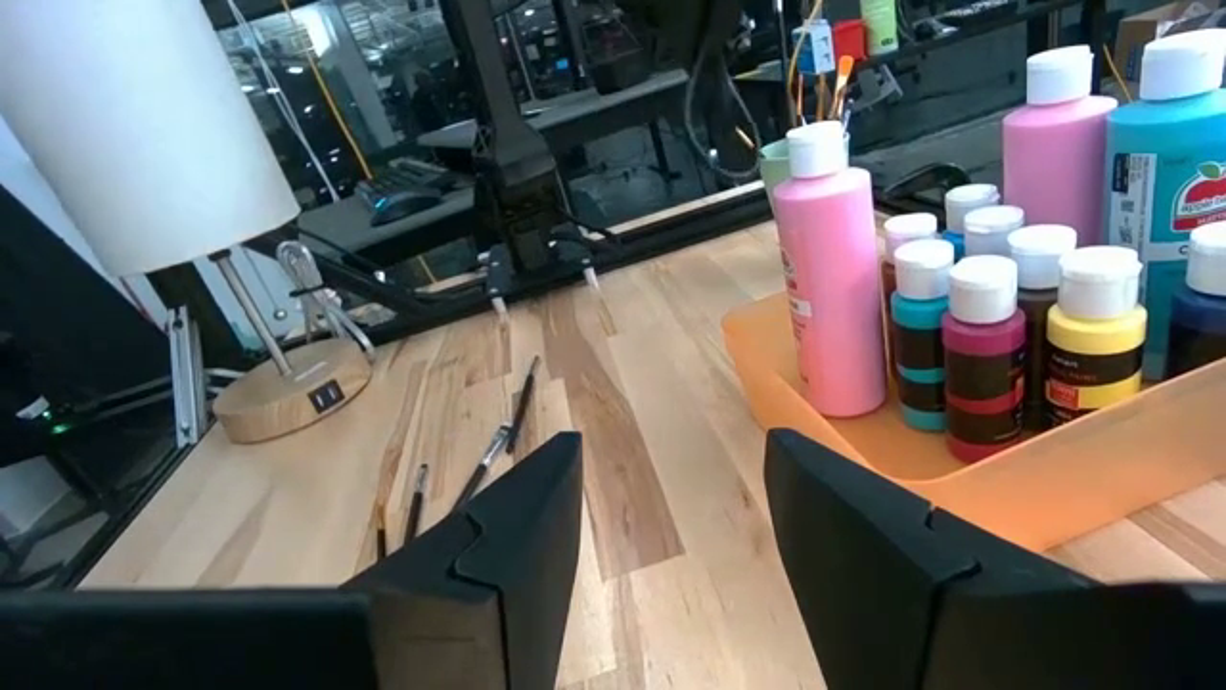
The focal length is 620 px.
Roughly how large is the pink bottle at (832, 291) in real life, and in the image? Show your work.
Physical size ~ 16.5 cm
Opposite edges: (815, 122), (845, 416)
Size in the image = sqrt((845 - 815)**2 + (416 - 122)**2) = 296 px
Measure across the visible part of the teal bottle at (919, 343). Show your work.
Physical size ~ 10.2 cm
Opposite edges: (915, 428), (924, 240)
Size in the image = sqrt((924 - 915)**2 + (428 - 240)**2) = 188 px
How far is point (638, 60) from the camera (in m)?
1.160
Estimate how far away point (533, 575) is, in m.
0.070
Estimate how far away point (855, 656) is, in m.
0.074
